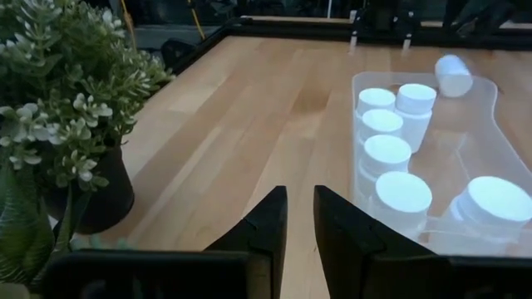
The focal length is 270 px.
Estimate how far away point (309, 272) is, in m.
0.218
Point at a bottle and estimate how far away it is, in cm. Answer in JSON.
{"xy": [485, 218], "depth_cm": 17.0}
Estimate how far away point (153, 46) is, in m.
3.054
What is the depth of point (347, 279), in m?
0.067
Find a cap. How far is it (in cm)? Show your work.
Pixel: (416, 95)
Edge pixels: (397, 94), (433, 103)
Size in pixels = √((433 − 397)² + (103 − 94)²) = 37 px
Real size ≈ 3.6 cm
Depth = focal length × real size / size in pixels = 270 × 3.6 / 37 = 26.3 cm
